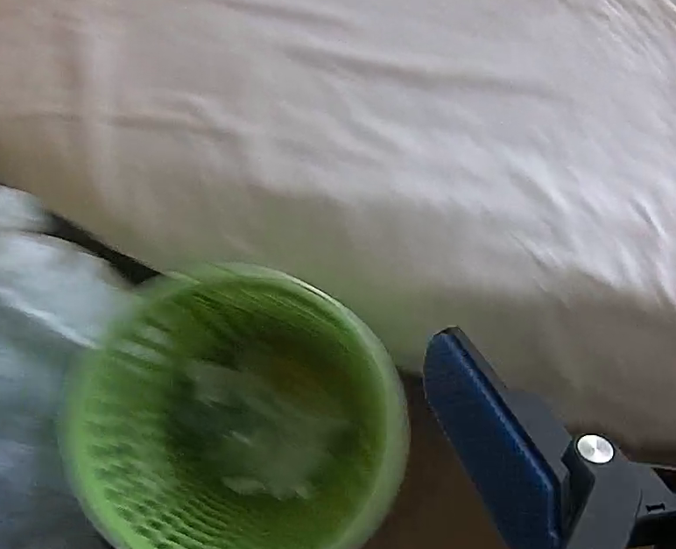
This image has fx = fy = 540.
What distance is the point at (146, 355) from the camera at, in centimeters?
around 49.5 cm
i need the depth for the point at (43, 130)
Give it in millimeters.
around 515 mm
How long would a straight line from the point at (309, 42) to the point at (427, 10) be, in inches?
around 5.4 in
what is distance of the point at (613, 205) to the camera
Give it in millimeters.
around 463 mm
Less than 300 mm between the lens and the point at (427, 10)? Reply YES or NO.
NO
